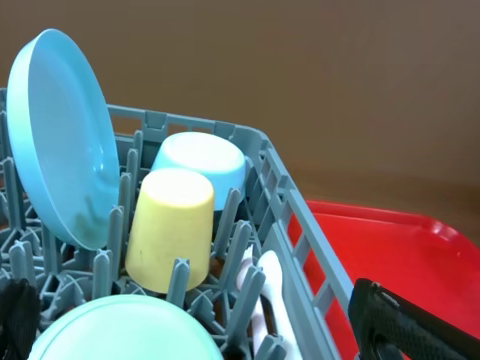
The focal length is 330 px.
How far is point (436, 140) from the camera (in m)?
0.632
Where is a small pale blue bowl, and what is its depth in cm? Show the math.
Position in the image: (197, 151)
Edge pixels: (166, 140), (243, 189)
Span in pixels = sqrt((243 - 166)**2 + (189 - 140)**2) = 91 px
Physical span ~ 10.0 cm
Distance = focal length * physical span / span in pixels = 330 * 10.0 / 91 = 36.3 cm
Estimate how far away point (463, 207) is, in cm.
56.8
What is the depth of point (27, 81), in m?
0.195
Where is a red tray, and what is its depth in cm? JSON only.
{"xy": [399, 249], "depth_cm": 41.9}
